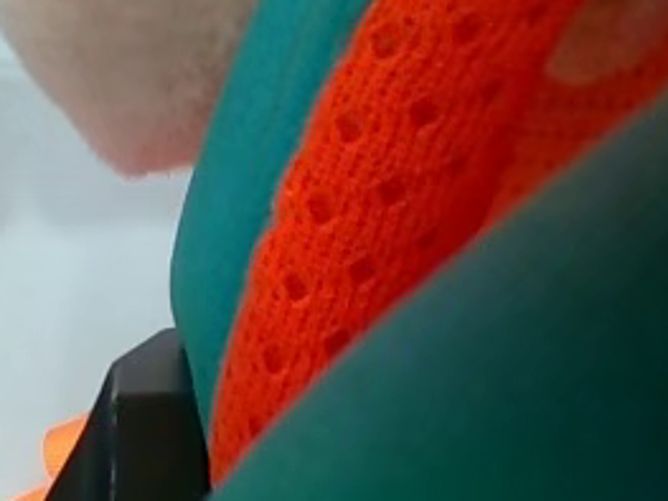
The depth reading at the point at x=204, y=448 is 7.3 cm.
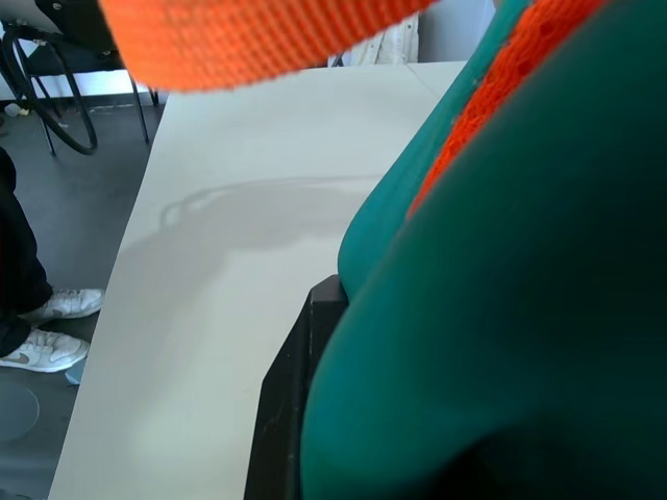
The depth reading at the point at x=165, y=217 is 36.5 cm.
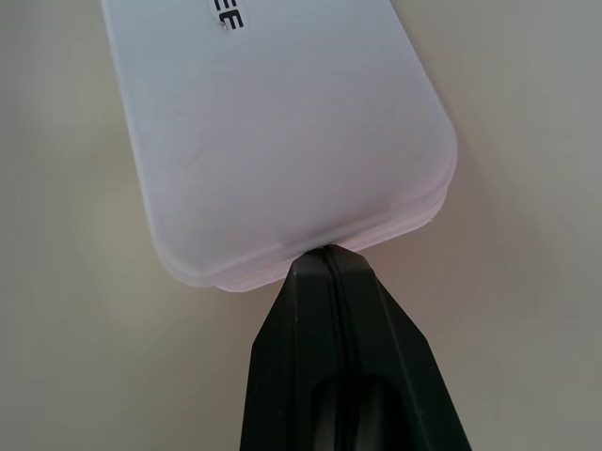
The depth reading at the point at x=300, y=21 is 9.9 cm.
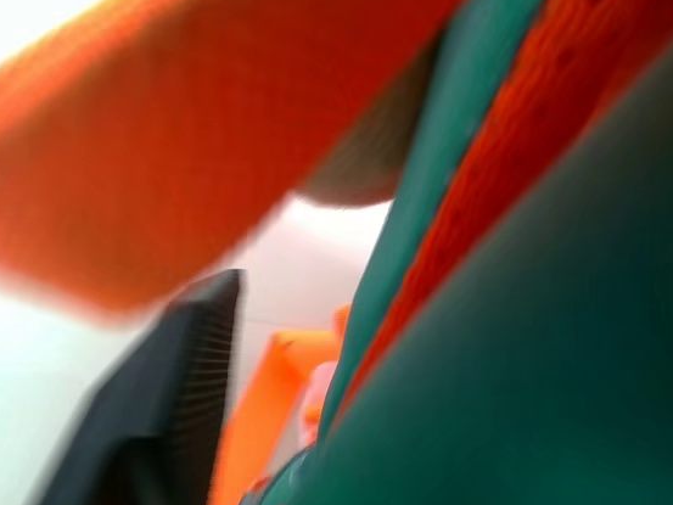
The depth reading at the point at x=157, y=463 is 6.2 cm.
